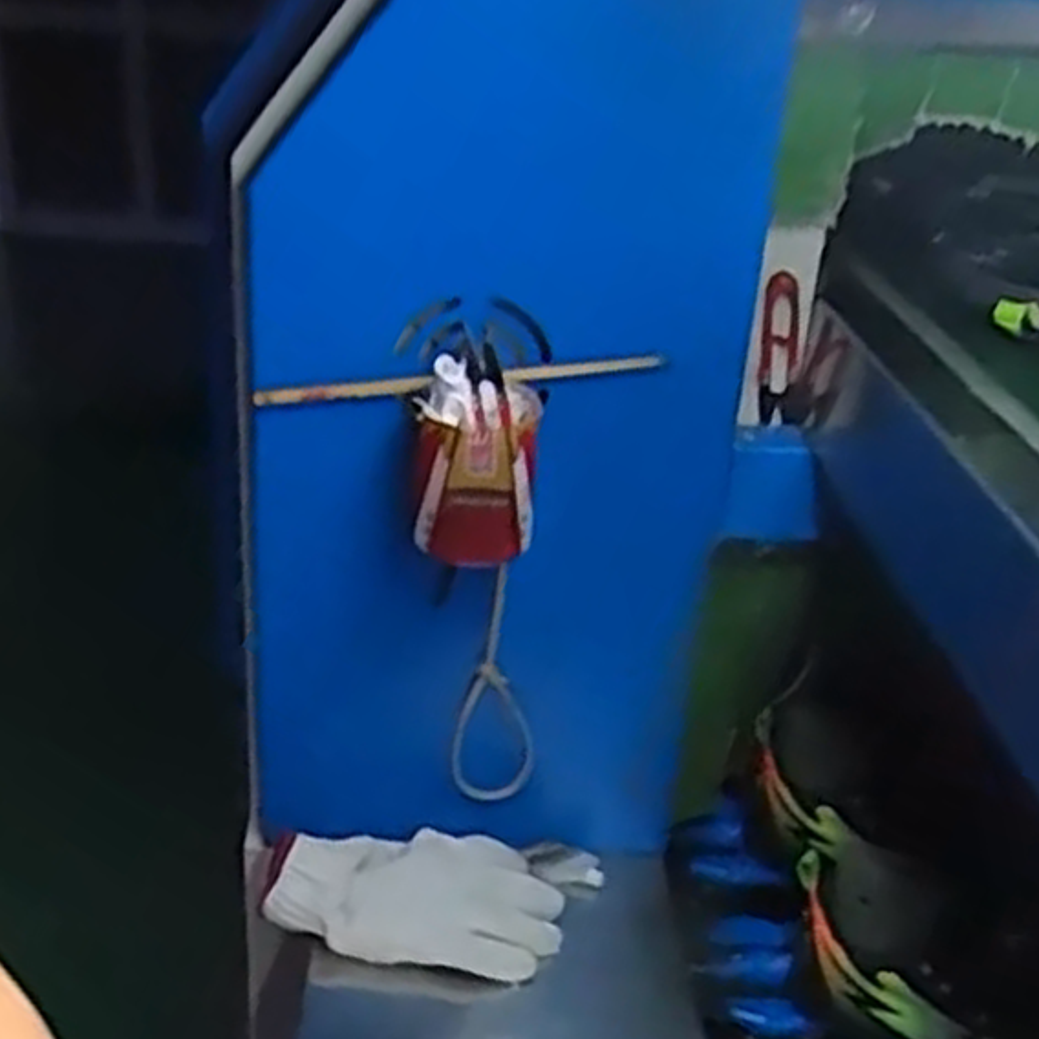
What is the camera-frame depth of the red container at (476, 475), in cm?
75.3
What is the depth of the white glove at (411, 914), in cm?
84.8
